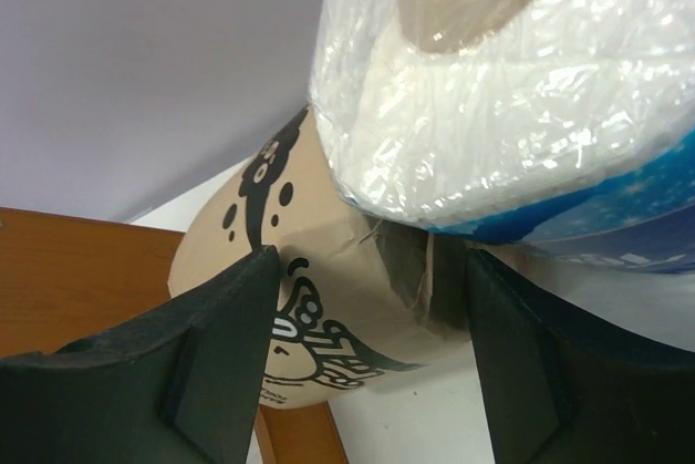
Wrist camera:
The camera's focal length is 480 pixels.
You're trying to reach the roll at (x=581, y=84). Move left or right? right
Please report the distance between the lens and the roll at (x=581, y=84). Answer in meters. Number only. 0.074
